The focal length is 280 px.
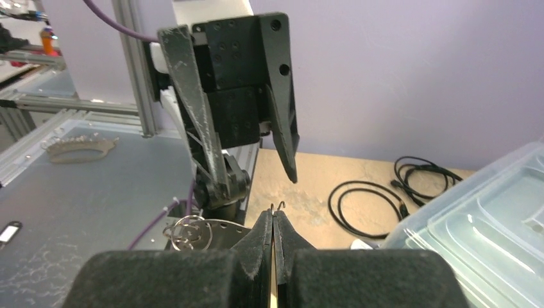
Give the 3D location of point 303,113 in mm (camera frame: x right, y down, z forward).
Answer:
(68, -113, 721)

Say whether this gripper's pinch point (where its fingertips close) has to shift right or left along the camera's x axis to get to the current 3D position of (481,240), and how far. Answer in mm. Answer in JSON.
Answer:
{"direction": "right", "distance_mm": 228}

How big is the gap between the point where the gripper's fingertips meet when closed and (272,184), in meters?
0.513

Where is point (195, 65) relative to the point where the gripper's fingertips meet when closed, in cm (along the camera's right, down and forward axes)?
(-5.4, -9.0, 4.2)

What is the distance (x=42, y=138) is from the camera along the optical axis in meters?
0.703

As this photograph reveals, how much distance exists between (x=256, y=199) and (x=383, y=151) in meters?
0.388

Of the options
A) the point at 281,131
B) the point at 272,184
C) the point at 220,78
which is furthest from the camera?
the point at 272,184

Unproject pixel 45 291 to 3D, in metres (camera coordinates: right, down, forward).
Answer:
(-0.355, 0.205, 0.422)

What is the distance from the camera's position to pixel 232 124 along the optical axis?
9.17 inches

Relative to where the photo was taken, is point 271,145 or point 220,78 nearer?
point 220,78

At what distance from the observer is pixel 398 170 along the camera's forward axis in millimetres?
732

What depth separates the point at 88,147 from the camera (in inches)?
27.35

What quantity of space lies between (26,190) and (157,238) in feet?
1.044

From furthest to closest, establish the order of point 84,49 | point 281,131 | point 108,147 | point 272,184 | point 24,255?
point 84,49 → point 108,147 → point 272,184 → point 24,255 → point 281,131

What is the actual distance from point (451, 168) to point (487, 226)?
1.736 ft

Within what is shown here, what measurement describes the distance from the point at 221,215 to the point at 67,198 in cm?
33.4

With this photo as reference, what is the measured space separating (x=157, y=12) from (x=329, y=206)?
0.571 m

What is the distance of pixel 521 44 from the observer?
0.593 metres

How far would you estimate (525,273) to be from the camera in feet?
0.910

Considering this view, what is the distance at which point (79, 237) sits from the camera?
499 millimetres

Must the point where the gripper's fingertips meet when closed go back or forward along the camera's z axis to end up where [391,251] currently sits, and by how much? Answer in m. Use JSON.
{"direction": "back", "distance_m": 0.113}

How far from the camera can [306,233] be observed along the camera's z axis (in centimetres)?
55.7

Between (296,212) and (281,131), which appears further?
(296,212)

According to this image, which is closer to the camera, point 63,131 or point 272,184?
point 272,184

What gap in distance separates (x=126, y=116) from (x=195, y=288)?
922 millimetres

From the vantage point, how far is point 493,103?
0.675 m

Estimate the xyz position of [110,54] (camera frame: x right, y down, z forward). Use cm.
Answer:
(-47.3, -29.2, 78.3)
